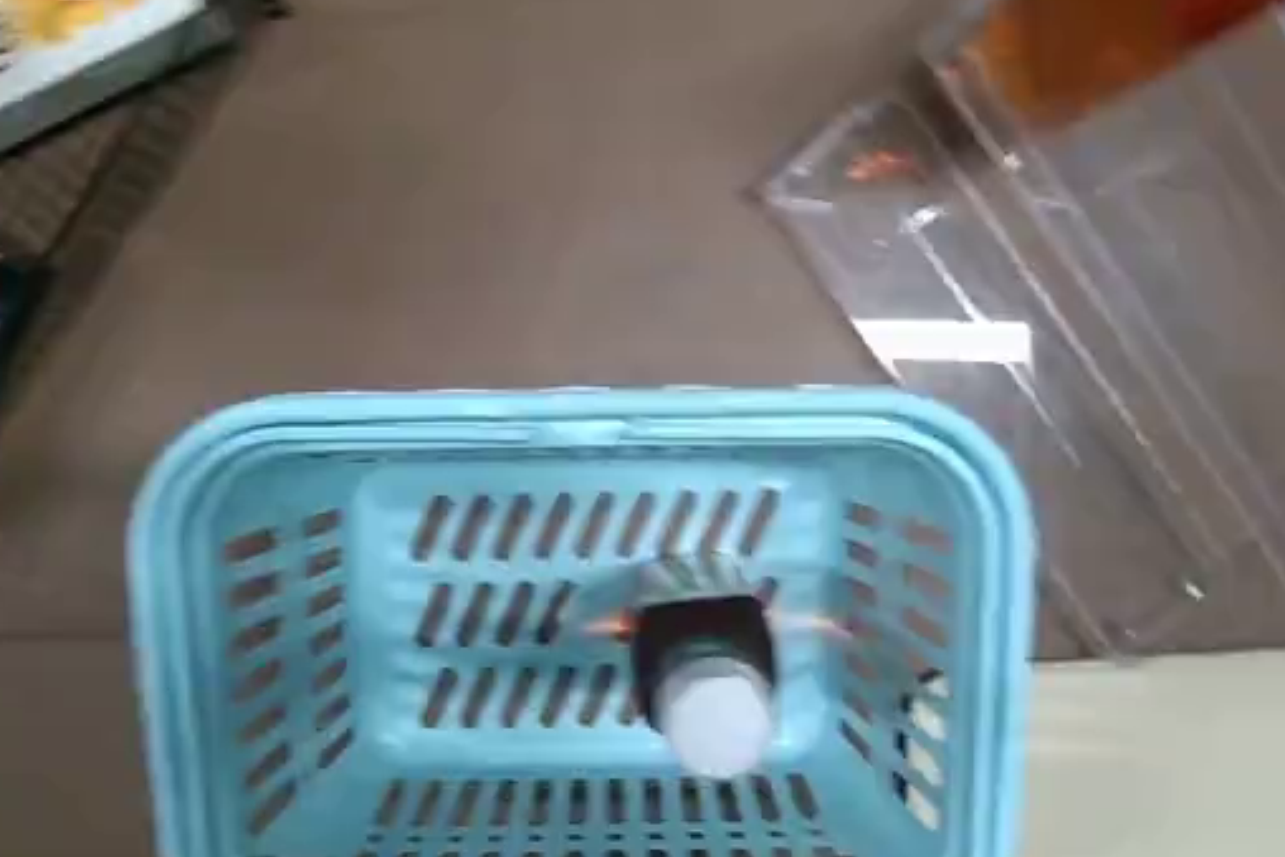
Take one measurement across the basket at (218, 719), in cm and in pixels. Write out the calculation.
Real span ~ 32.2 cm
Edges: (141, 703), (1026, 694)
Span in the image = sqrt((1026 - 141)**2 + (703 - 694)**2) = 885 px
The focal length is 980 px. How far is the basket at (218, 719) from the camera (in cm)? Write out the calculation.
Distance = focal length * real span / span in the image = 980 * 32.2 / 885 = 35.7 cm
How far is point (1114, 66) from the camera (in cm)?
33.1
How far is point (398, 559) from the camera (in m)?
0.523
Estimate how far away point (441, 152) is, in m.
0.492
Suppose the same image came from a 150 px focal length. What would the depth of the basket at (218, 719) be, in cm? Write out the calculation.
Distance = focal length * real span / span in the image = 150 * 32.2 / 885 = 5.5 cm
